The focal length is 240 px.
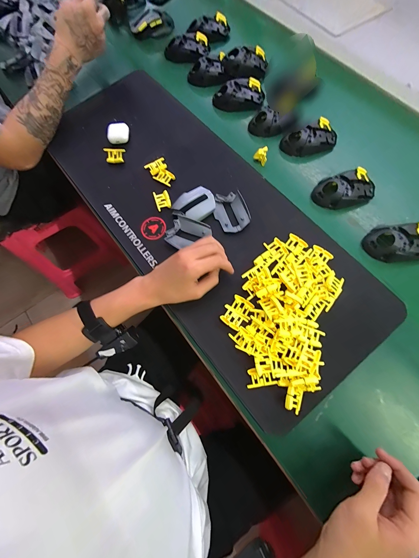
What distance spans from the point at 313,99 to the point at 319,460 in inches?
29.63

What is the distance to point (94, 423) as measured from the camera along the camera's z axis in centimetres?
24.8

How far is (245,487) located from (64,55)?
36.75 inches

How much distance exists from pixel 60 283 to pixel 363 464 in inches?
45.84

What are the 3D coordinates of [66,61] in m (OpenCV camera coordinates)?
(-0.299, -0.457, 0.503)

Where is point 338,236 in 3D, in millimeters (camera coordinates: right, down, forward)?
(243, -79, 452)

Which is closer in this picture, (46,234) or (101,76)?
(101,76)

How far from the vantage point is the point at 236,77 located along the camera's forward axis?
0.57 meters

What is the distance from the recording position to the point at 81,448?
0.683 ft

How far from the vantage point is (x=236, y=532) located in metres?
0.41

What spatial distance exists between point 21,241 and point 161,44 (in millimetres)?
748

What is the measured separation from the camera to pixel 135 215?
47.2 cm

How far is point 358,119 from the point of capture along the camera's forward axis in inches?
23.66

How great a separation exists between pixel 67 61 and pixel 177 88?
246 millimetres

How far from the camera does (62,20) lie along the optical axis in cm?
48.6

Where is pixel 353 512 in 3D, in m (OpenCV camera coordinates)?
(0.161, 0.261, 0.268)

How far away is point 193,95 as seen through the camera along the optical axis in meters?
0.60

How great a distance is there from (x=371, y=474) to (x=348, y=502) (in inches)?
1.63

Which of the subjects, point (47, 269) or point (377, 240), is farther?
point (47, 269)

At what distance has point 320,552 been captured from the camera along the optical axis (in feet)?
0.90

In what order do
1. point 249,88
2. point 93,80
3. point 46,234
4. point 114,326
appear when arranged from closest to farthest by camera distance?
1. point 114,326
2. point 249,88
3. point 93,80
4. point 46,234

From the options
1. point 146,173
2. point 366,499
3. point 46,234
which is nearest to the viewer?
point 366,499
